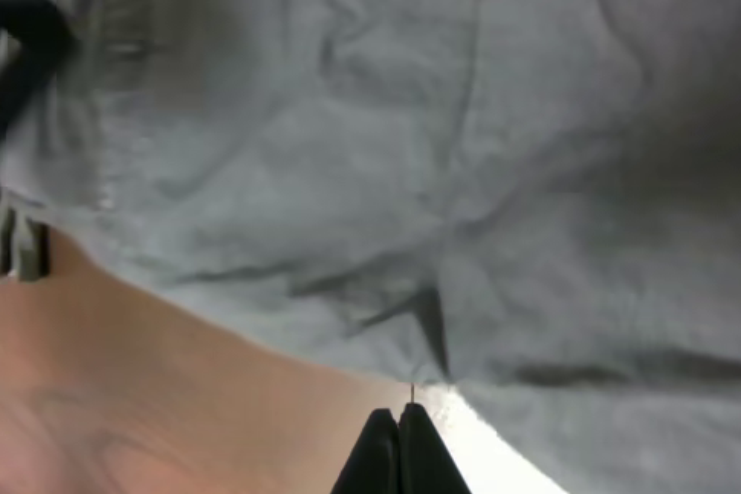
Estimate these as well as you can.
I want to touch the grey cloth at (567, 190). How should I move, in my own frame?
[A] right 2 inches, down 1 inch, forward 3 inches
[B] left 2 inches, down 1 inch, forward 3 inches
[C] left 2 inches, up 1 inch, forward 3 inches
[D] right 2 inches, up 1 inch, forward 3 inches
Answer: [D]
